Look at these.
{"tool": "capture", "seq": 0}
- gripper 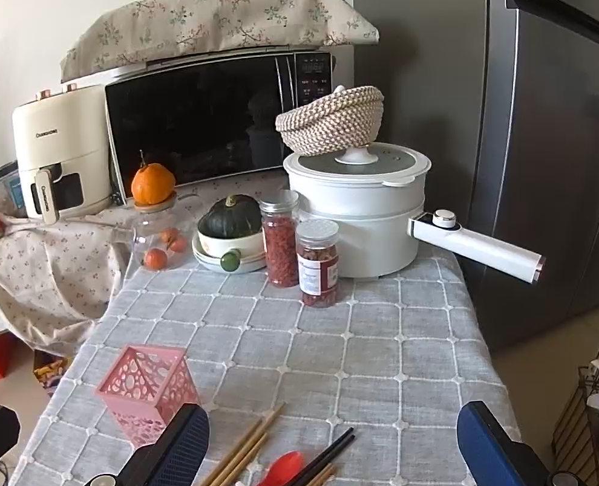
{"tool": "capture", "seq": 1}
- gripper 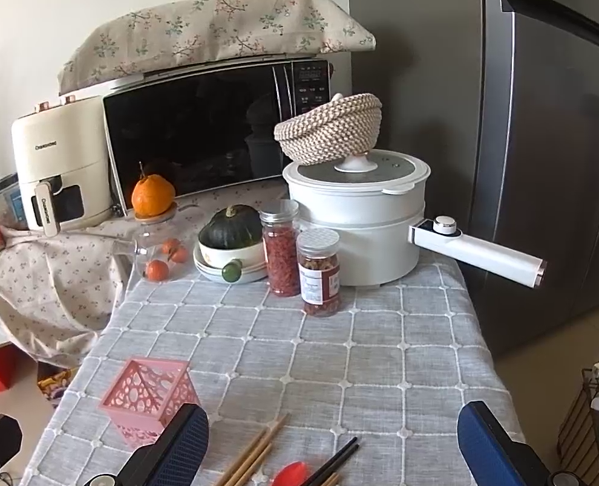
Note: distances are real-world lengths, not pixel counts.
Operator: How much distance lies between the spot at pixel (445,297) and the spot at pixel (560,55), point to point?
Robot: Roughly 48.6 cm
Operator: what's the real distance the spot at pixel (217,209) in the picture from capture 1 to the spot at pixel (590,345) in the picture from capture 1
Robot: Roughly 103.1 cm
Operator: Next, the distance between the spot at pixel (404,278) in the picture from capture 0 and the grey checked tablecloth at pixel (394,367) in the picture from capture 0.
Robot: Roughly 19.3 cm
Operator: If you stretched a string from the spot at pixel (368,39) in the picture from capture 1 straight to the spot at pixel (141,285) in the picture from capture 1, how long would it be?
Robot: Roughly 62.7 cm
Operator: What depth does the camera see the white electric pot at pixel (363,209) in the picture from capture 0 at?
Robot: Roughly 51.9 cm
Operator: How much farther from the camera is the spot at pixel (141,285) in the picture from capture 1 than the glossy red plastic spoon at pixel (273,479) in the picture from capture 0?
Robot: 36.1 cm
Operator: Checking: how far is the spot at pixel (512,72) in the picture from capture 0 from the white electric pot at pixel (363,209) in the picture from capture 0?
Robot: Roughly 33.2 cm
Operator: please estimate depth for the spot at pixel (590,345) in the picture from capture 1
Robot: Roughly 77.5 cm
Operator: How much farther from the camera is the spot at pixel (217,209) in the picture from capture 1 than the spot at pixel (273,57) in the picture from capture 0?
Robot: 11.5 cm
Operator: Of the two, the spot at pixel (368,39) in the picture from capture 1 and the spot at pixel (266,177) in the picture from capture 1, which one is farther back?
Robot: The spot at pixel (266,177) in the picture from capture 1
